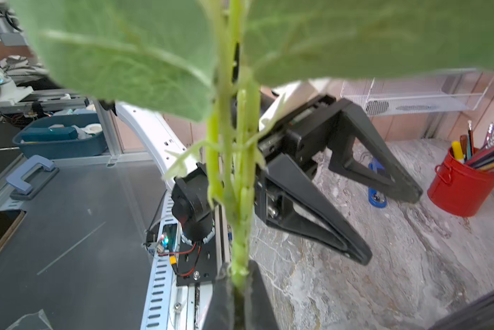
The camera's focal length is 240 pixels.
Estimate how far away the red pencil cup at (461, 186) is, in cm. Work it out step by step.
Real span ~ 10.8 cm
Endpoints: (448, 212), (471, 168)
Span in the image = sqrt((471 - 448)**2 + (212 - 168)**2) = 50 px
Distance from the camera = focal length * real span / span in the image = 240 * 10.8 / 50 = 51.8 cm
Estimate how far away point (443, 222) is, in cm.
51.2
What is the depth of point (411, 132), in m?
0.788
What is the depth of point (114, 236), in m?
0.492
